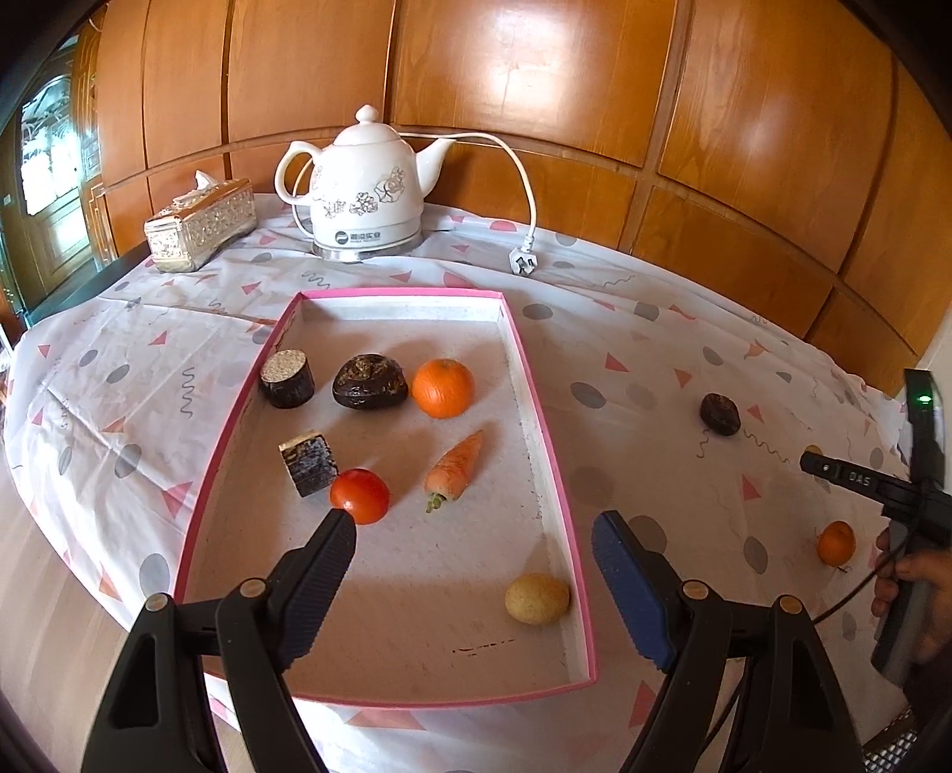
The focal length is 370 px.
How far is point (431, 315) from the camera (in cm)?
31.6
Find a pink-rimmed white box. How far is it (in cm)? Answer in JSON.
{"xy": [417, 629], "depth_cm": 14.8}
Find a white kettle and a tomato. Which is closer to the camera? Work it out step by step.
White kettle: at (368, 189), depth ≈ 34.5 cm
Tomato: at (358, 492), depth ≈ 17.0 cm
Comparison: 17.0 < 34.5
Closer: tomato
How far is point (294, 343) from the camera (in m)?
0.278
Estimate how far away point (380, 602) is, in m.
0.155
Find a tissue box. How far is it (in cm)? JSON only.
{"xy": [183, 234], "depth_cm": 34.6}
